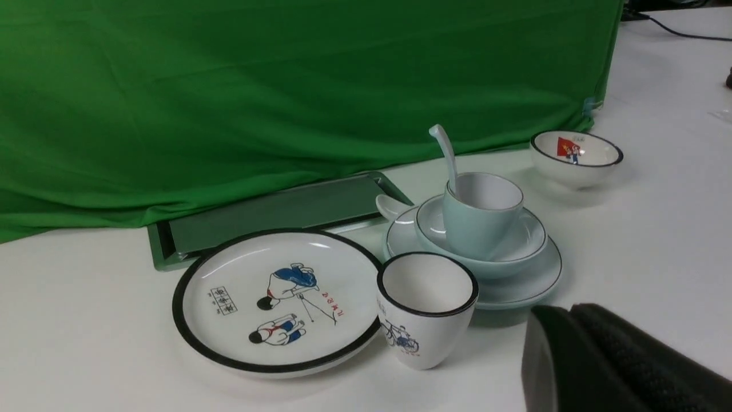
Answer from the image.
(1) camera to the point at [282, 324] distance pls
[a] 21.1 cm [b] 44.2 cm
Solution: [b]
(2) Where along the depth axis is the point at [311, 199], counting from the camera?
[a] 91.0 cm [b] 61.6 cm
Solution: [b]
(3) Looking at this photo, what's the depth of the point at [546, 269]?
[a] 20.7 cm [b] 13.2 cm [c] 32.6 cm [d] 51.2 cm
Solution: [d]
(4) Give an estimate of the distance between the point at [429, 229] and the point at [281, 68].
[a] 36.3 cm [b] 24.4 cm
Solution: [b]
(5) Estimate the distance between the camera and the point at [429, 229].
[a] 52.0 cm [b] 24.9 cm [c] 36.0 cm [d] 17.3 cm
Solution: [a]
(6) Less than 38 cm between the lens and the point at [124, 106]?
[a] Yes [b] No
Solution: [b]
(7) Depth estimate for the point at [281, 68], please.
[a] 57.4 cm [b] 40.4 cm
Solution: [a]
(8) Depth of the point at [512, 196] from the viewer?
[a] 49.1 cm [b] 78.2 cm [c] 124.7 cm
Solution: [a]
